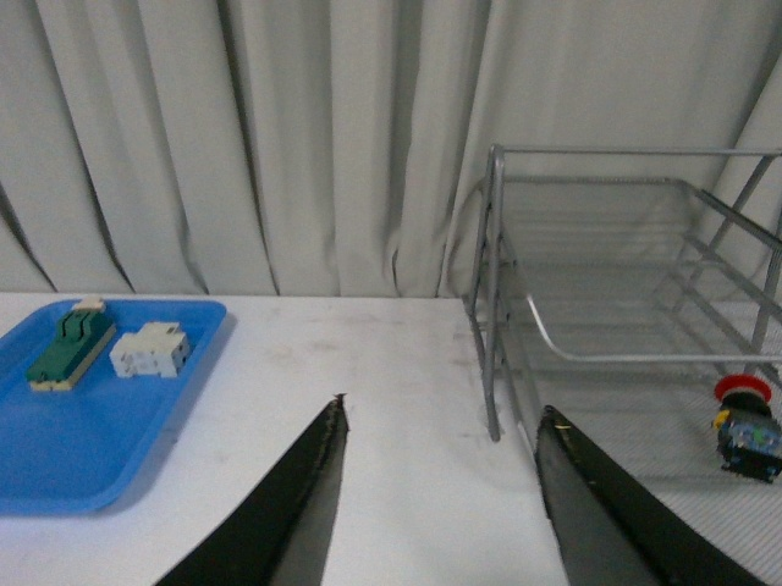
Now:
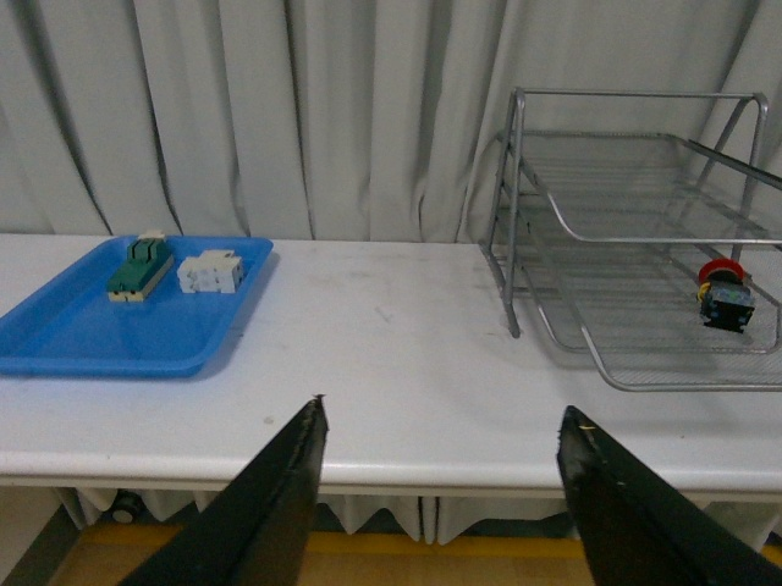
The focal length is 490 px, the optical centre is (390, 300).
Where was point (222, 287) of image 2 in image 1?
[163, 370]
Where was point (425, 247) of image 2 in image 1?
[402, 304]
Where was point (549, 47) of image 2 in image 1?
[536, 87]
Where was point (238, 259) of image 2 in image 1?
[182, 336]
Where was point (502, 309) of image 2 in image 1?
[482, 397]
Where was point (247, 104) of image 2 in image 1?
[189, 156]
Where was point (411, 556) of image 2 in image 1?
out of view
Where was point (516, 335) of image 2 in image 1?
[495, 437]
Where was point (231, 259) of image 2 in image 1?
[173, 336]
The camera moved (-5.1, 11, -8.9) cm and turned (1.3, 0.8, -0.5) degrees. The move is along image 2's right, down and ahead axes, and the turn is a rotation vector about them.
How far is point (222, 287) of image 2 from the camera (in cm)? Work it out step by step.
Same point in image 1: (163, 370)
Lens distortion: small
Without the rotation = (163, 370) rotated by (-1.3, -0.8, 0.5) degrees = (153, 380)
Parallax in y = 380 − 287 = 93 px
Pixels from centre = 380 − 300 = 80 px
Depth = (focal length × move down − pixels from centre × move ahead) / parallax = (490 × 11 − 80 × (-8.9)) / 93 = (5390 − (-712)) / 93 = 6102 / 93 = 65.6 cm
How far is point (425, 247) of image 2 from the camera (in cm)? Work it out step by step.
Same point in image 1: (402, 304)
Lens distortion: small
Without the rotation = (402, 304) rotated by (-1.3, -0.8, 0.5) degrees = (395, 315)
Parallax in y = 315 − 247 = 68 px
Pixels from centre = 315 − 300 = 15 px
Depth = (focal length × move down − pixels from centre × move ahead) / parallax = (490 × 11 − 15 × (-8.9)) / 68 = (5390 − (-133.5)) / 68 = 5523.5 / 68 = 81.2 cm
